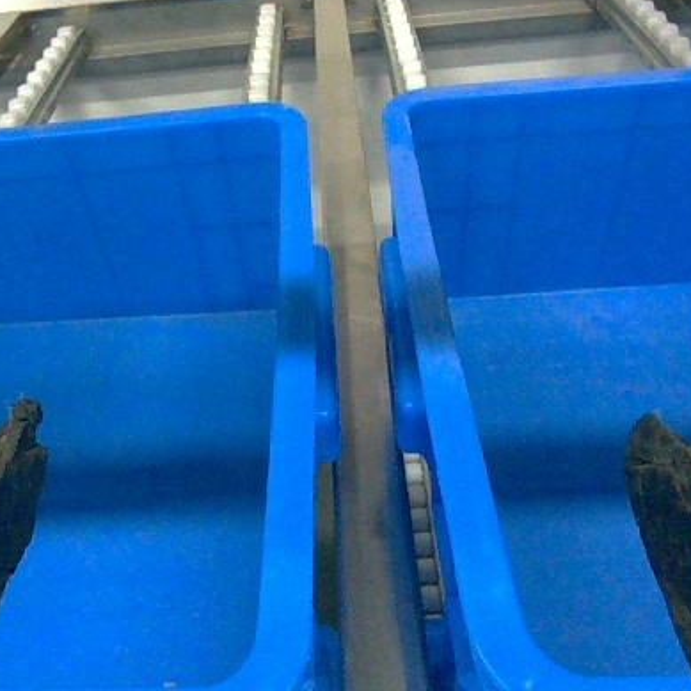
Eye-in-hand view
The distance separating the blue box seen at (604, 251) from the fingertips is 42.7 cm.
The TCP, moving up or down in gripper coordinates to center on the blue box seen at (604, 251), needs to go 14.4 cm down.
